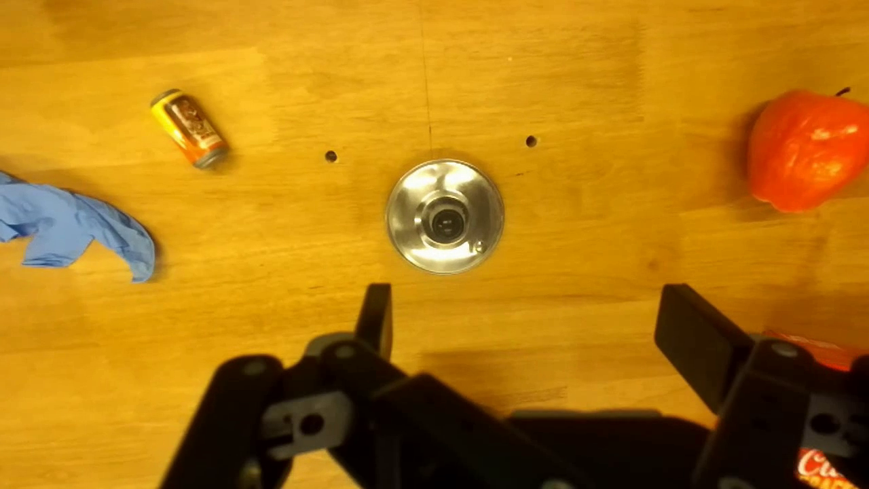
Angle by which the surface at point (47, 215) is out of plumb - 62 degrees
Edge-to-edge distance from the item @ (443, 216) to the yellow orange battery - 4.9 in
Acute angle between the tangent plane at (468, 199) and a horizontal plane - 15 degrees
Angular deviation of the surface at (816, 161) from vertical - 67 degrees
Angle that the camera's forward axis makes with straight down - 15 degrees
